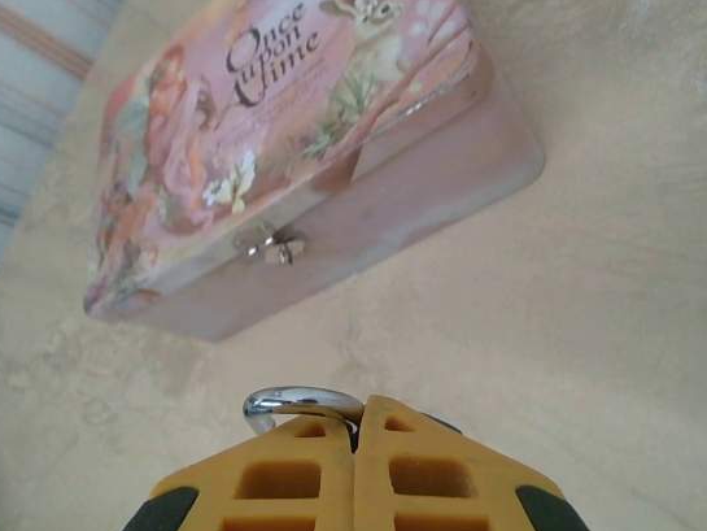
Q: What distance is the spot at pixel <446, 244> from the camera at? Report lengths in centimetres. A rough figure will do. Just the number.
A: 26
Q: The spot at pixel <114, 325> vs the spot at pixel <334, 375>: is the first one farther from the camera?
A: yes
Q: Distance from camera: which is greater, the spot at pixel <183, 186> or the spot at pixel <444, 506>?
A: spot at pixel <183, 186>
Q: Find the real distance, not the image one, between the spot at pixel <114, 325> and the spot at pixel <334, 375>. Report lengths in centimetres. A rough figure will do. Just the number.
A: 23
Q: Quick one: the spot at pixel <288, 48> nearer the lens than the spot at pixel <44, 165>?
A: yes
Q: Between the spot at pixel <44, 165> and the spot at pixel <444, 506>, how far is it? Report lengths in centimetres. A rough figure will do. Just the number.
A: 71
